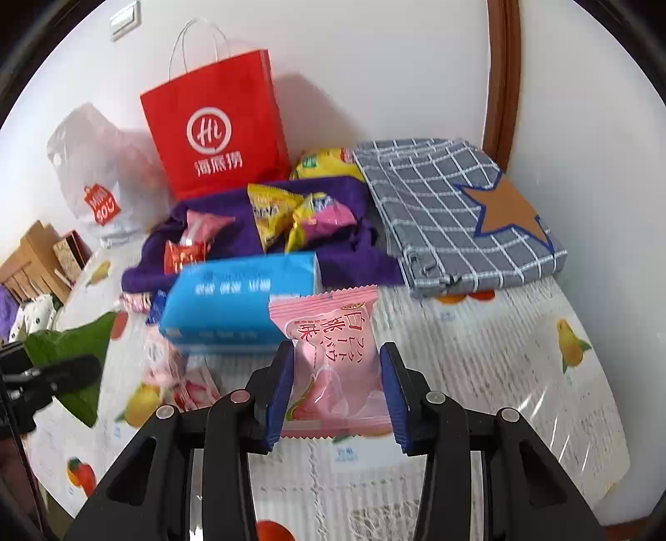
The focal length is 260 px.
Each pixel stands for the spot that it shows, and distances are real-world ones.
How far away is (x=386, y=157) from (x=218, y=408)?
0.45 m

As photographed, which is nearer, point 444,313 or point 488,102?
point 444,313

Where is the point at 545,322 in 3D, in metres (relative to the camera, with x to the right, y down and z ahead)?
(0.245, 0.047, 0.228)

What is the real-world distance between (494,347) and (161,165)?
2.079 ft

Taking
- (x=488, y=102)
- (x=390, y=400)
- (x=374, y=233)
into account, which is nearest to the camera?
(x=390, y=400)

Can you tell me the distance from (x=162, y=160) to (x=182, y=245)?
0.21m

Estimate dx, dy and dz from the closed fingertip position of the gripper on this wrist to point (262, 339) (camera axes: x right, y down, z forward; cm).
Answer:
(-6.5, 1.1, 7.6)

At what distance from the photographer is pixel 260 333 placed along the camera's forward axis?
0.20m

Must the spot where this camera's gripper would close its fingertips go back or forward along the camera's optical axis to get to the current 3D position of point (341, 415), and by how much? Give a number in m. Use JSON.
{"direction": "back", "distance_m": 0.037}

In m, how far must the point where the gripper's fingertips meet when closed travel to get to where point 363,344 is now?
0.03

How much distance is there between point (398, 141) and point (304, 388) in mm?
475

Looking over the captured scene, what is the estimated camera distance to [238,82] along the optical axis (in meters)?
0.27

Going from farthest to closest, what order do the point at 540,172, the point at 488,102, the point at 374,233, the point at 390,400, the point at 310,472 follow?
the point at 488,102, the point at 540,172, the point at 374,233, the point at 310,472, the point at 390,400

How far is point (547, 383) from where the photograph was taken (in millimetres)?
180

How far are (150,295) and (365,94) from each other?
1.687ft

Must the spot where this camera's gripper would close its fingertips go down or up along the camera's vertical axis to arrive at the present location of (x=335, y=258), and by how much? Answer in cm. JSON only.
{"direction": "up", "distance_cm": 6.2}

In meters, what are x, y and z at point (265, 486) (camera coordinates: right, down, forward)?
(-0.058, 0.161, 0.149)

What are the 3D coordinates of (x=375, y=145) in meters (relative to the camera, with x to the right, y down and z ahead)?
(0.070, -0.259, 0.430)

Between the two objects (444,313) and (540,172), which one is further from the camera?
(540,172)

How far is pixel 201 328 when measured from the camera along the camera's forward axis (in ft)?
0.64

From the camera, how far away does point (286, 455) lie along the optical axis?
16.8 cm

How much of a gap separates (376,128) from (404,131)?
0.208ft

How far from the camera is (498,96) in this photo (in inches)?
14.30

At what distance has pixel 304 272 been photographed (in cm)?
22.5

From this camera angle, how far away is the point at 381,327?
249 mm

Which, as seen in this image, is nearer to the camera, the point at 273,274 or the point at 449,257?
the point at 273,274

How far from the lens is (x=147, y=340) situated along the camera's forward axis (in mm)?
222
